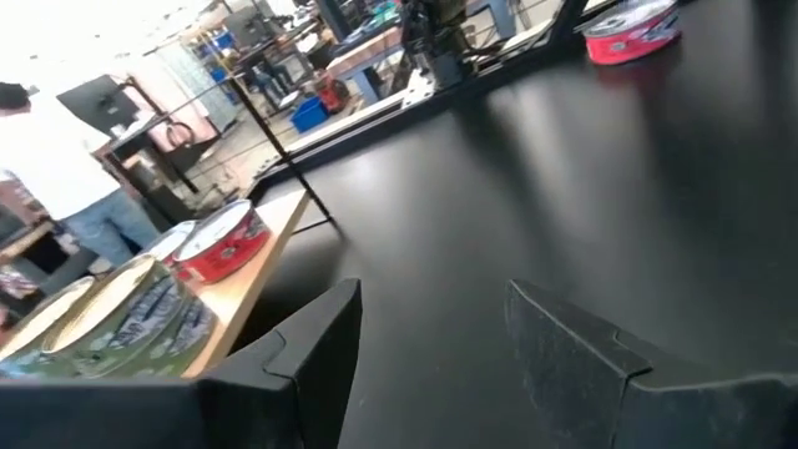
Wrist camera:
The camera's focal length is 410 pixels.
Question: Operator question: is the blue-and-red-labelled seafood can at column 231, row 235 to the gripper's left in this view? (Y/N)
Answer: Y.

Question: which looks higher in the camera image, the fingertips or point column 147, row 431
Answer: In the camera image, the fingertips appear higher than point column 147, row 431.

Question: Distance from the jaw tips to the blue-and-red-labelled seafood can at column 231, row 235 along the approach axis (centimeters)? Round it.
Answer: Close to 23 cm.

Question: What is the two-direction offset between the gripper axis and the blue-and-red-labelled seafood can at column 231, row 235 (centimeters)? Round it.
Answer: Move the gripper 16 cm left and 7 cm down.

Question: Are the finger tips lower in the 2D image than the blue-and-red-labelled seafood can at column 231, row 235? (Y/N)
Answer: Y.

